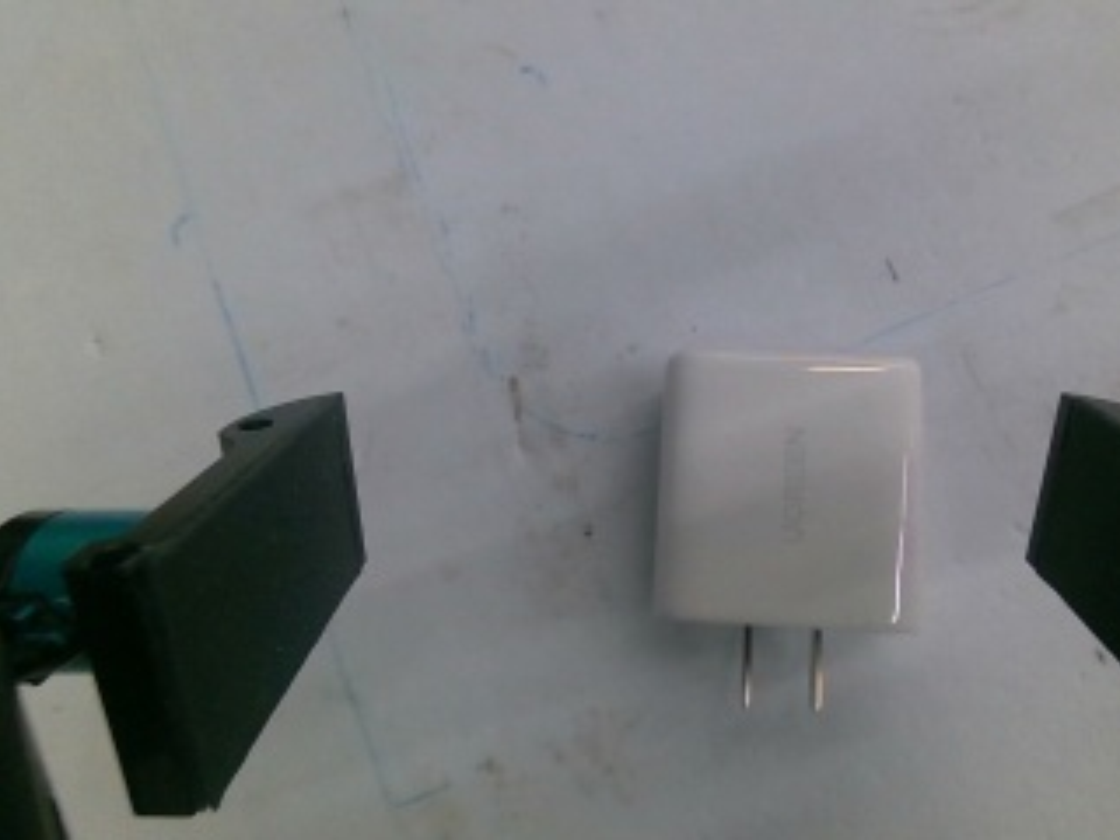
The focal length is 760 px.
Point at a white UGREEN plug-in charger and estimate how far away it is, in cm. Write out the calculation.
Position in the image: (789, 474)
Edges: (661, 524), (912, 536)
Size in the image = √((912 - 661)² + (536 - 524)²) = 251 px
Physical size ≈ 4.4 cm
Depth = focal length × physical size / size in the image = 760 × 4.4 / 251 = 13.3 cm
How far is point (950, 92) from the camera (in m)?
0.172
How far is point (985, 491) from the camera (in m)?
0.157
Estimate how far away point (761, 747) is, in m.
0.152
